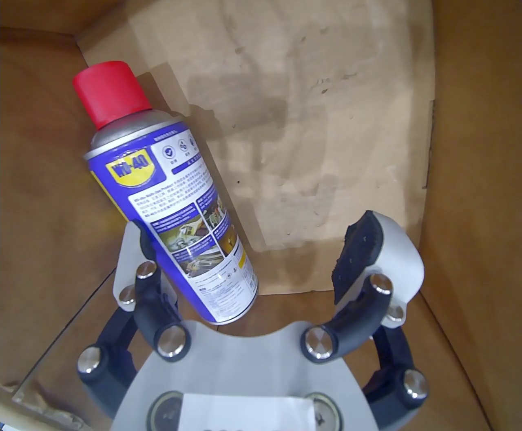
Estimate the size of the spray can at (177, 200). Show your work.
True size ≈ 18.6 cm
Opposite edges: (81, 72), (252, 301)
Size in pixels = √((252 − 81)² + (301 − 72)²) = 286 px
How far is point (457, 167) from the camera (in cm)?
10.8
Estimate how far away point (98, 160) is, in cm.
9.6
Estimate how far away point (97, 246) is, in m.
0.117
